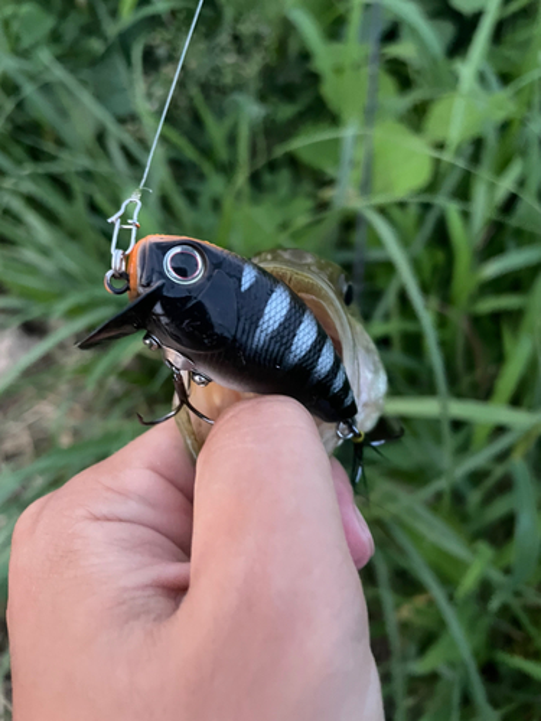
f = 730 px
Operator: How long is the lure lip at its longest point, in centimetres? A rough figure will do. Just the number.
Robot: 2
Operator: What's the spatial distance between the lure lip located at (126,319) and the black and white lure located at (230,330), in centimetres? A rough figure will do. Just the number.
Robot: 2
